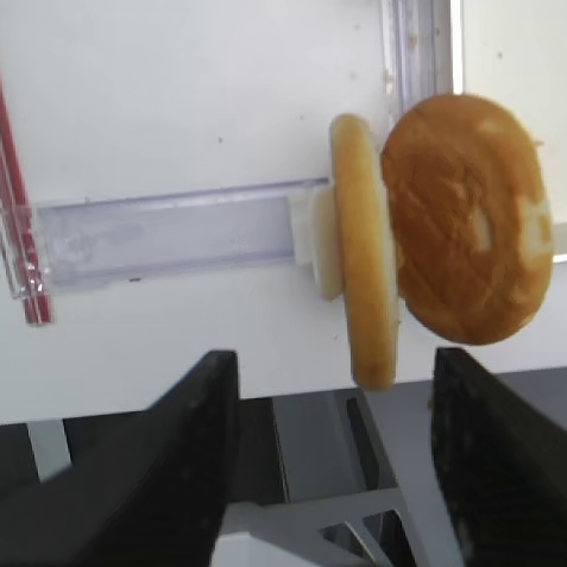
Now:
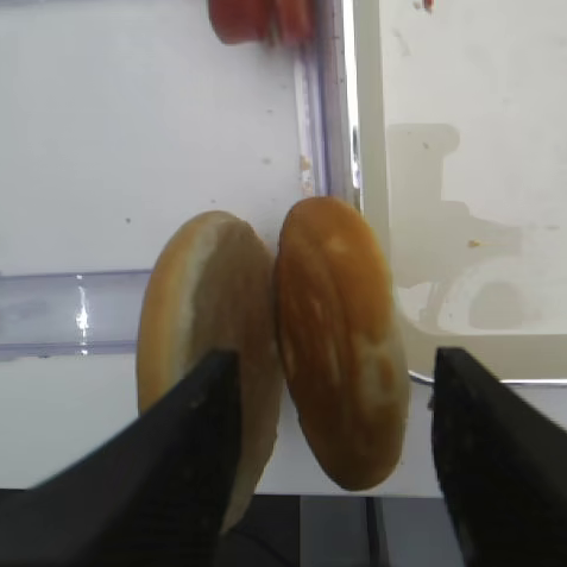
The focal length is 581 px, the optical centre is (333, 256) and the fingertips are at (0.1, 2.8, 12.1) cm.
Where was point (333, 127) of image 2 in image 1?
[421, 39]
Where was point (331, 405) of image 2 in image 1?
[470, 273]
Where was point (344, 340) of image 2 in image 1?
[501, 206]
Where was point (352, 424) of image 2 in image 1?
[504, 279]
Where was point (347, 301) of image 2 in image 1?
[508, 170]
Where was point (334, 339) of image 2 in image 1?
[485, 210]
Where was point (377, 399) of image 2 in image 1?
[538, 250]
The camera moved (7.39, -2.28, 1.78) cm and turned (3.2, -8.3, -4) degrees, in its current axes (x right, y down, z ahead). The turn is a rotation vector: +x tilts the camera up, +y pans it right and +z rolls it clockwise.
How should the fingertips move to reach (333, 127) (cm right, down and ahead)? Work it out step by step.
In image 1: (421, 39)
Lens distortion: small
With the camera's turn undone = (421, 39) rotated by (-3.2, 8.3, 4) degrees = (521, 78)
Shift in x = 521 - 333 = 188 px
Pixels from centre = 521 - 333 = 188 px
Depth = (focal length × move right - pixels from centre × move ahead) / shift = (581 × 7.39 - 188 × 1.78) / 188 = (4293.59 - 334.64) / 188 = 3958.95 / 188 = 21.1 cm
Right of the camera = (x - centre x) × depth / focal length = (333 - 333) × 21.1 / 581 = 0.0 cm
Down from the camera = (y - centre y) × depth / focal length = (127 - 256) × 21.1 / 581 = -4.7 cm
Offset = (right, down, depth) - fingertips = (0.0, -4.7, 21.1) - (0.1, 2.8, 12.1) = (-0.1, -7.5, 9.0) cm
If I closed now, would that point be between the fingertips? no
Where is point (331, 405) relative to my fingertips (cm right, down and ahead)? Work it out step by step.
In image 1: (470, 273)
Lens distortion: small
With the camera's turn undone = (470, 273) rotated by (-3.2, 8.3, 4) degrees = (561, 320)
Shift in x = 561 - 331 = 230 px
Pixels from centre = 561 - 333 = 228 px
Depth = (focal length × move right - pixels from centre × move ahead) / shift = (581 × 7.39 - 228 × 1.78) / 230 = (4293.59 - 405.84) / 230 = 3887.75 / 230 = 16.9 cm
Right of the camera = (x - centre x) × depth / focal length = (331 - 333) × 16.9 / 581 = -0.1 cm
Down from the camera = (y - centre y) × depth / focal length = (405 - 256) × 16.9 / 581 = 4.3 cm
Offset = (right, down, depth) - fingertips = (-0.1, 4.3, 16.9) - (0.1, 2.8, 12.1) = (-0.2, 1.5, 4.8) cm
If I closed now, would that point be between the fingertips? no
